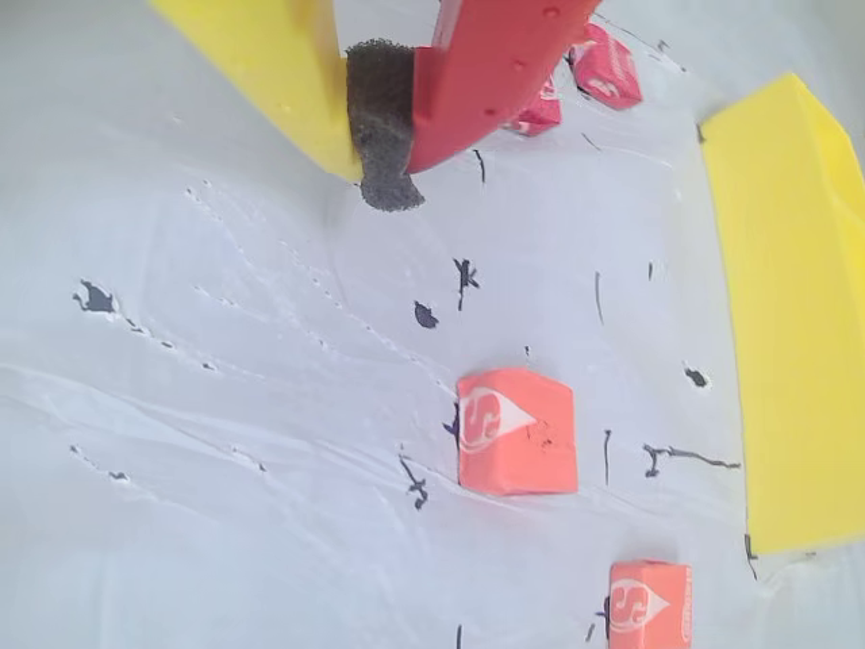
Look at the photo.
**Question:** What gripper opening do I need for the candy located at x=515, y=430?
**Answer:** That'd be about 10 centimetres.

**Question:** For this image, determine the depth of the candy located at x=515, y=430.
**Answer:** The candy located at x=515, y=430 sits about 27 centimetres away.

